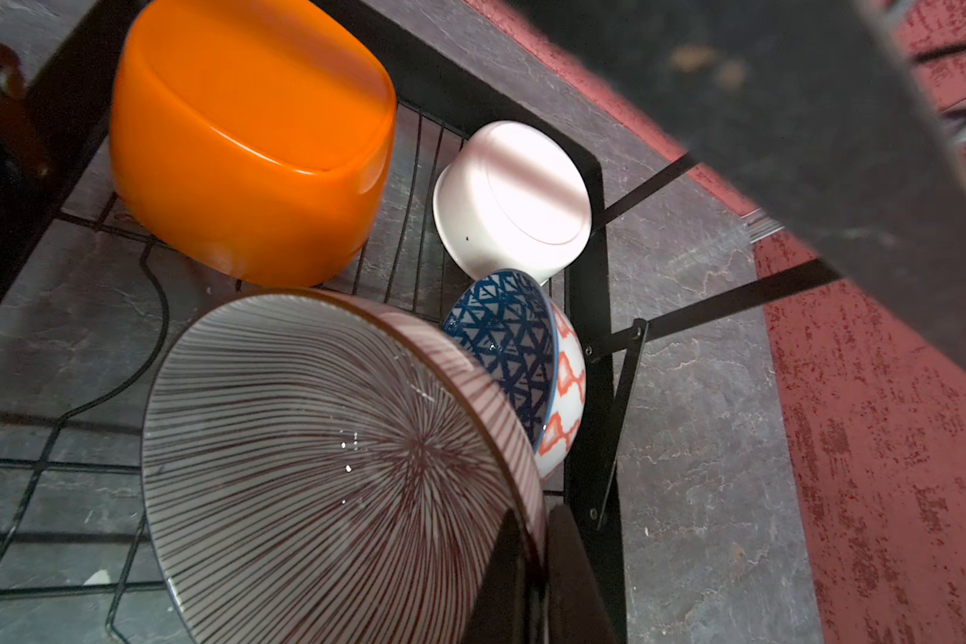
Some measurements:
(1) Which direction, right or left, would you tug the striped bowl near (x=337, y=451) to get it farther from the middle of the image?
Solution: left
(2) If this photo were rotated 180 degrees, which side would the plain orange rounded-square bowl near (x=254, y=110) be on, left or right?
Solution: right
